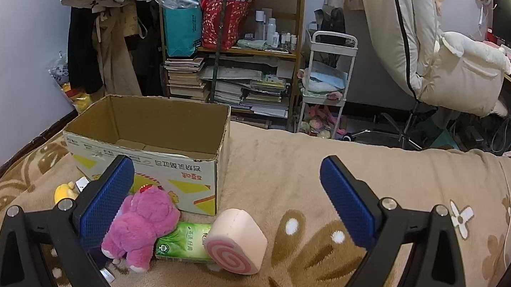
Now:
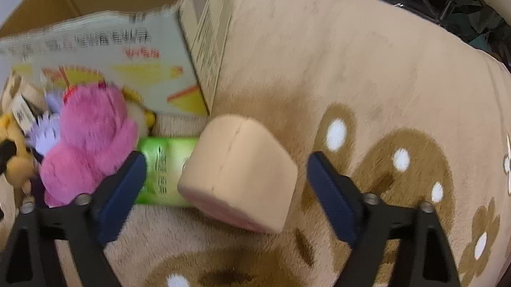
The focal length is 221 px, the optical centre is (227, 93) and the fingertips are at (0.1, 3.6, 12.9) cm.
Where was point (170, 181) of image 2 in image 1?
[195, 244]
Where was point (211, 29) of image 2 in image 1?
[221, 167]
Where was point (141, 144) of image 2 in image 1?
[178, 223]
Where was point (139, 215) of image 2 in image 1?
[166, 268]
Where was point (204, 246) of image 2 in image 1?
out of view
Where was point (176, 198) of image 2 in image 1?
[197, 253]
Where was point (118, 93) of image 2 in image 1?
[168, 194]
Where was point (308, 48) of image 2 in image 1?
[276, 179]
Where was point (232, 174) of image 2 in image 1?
[236, 231]
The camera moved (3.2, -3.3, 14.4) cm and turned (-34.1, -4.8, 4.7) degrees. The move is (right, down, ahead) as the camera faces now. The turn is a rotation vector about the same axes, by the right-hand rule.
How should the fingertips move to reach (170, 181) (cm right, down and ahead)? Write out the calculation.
In image 1: (195, 244)
Lens distortion: too large to triangulate
Depth ≈ 14.2 cm
Right of the camera ≈ -4.0 cm
Down from the camera ≈ 6.1 cm
From the fingertips = (right, down, depth) - fingertips = (-4.0, 6.1, 14.2) - (0.1, 3.6, 12.9) = (-4.1, 2.5, 1.3) cm
Is that point where the fingertips would close? no
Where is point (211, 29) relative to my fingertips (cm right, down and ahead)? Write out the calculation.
In image 1: (221, 167)
Lens distortion: small
With the camera's turn undone = (221, 167) rotated by (34.1, 4.8, -4.7) degrees = (241, 31)
Shift in x = 241 - 211 = 30 px
Pixels from centre = 241 - 227 = 14 px
Depth = (focal length × move right - pixels from centre × move ahead) / shift = (221 × 3.2 - 14 × 14.4) / 30 = (707.2 - 201.6) / 30 = 505.6 / 30 = 16.9 cm
Right of the camera ≈ -1.3 cm
Down from the camera ≈ -5.0 cm
From the fingertips = (right, down, depth) - fingertips = (-1.3, -5.0, 16.9) - (0.1, 3.6, 12.9) = (-1.4, -8.6, 4.0) cm
Is that point where the fingertips would close? no
